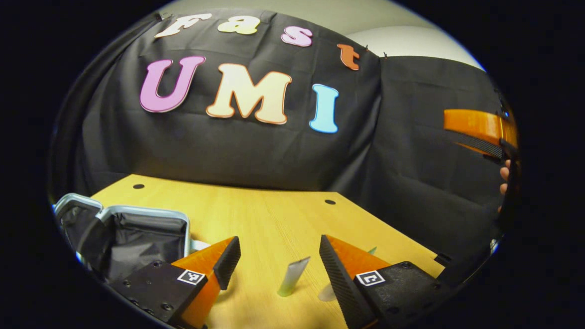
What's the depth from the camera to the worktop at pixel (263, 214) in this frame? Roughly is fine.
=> Its depth is about 46 cm.
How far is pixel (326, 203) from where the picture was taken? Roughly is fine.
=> Somewhere near 64 cm.
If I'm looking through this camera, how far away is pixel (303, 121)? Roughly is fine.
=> About 72 cm.
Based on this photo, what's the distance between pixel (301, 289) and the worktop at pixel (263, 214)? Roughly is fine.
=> That's roughly 29 cm.
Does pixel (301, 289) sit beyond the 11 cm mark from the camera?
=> Yep.
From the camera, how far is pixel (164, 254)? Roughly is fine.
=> 17 cm, roughly.
